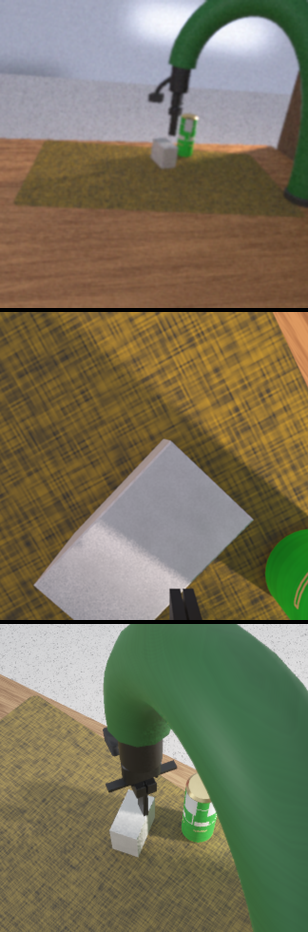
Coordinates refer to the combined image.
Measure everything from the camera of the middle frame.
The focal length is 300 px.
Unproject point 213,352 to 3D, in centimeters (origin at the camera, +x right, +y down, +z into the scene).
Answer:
(3.4, -6.5, 17.1)

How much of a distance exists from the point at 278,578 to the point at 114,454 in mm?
114

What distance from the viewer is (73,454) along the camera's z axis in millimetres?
177

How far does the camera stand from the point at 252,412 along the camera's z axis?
0.575 ft

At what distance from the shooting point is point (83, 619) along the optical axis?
0.12 m

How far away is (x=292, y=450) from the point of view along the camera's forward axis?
0.583 feet

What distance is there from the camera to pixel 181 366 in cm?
17.2

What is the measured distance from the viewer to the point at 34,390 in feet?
0.57

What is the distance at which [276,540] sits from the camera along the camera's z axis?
183 mm

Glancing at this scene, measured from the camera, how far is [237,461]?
0.584 feet

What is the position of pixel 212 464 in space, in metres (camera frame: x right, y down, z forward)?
(0.035, -0.001, 0.178)

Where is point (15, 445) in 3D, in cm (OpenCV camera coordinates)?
(-8.2, -1.2, 17.6)

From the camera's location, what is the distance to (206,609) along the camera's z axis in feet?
0.61
